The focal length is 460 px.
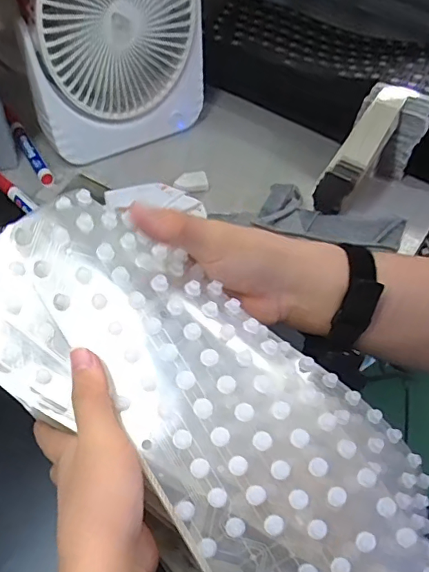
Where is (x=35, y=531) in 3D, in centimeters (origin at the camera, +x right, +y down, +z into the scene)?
(-14.4, 19.6, 32.2)

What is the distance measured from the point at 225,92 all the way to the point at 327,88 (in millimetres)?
148

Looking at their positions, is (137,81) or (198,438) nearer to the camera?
(198,438)

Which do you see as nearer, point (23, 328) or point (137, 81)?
point (23, 328)

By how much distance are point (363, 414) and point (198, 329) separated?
0.13 metres

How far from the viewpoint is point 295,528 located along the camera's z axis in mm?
227

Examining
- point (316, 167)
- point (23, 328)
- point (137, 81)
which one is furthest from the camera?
point (316, 167)

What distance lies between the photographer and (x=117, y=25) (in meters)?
0.56

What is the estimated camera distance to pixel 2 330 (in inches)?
11.00

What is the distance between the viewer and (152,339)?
27.0 centimetres

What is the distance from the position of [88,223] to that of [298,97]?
0.47 metres

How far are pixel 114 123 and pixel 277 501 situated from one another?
50.3cm

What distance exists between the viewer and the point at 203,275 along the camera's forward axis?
12.89 inches

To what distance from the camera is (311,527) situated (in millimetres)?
224

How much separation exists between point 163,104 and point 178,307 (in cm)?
42.0

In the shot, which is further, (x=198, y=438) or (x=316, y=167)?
(x=316, y=167)

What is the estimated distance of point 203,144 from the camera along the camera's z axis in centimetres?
67.6

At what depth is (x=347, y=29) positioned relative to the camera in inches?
30.66

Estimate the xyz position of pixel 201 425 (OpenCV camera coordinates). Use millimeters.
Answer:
(-7, 81, 248)

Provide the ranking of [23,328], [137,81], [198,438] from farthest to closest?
1. [137,81]
2. [23,328]
3. [198,438]

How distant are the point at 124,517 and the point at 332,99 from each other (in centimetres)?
60.4

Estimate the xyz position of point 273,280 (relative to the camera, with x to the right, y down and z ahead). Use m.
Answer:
(0.039, 0.005, 0.330)

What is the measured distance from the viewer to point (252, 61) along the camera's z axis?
71.2cm
